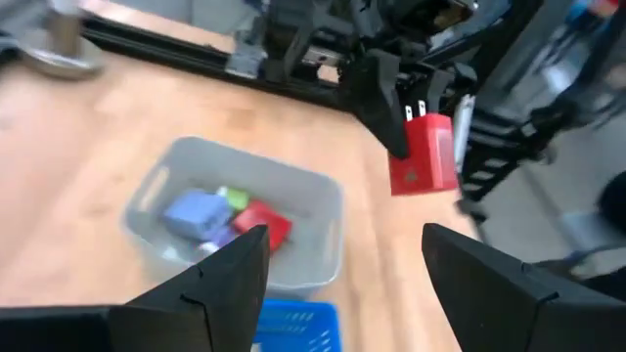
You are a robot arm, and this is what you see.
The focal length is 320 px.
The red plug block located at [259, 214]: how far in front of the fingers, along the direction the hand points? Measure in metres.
0.232
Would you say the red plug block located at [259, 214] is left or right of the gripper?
left
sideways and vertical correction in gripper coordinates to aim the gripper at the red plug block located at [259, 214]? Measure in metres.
left 0.075 and down 0.107
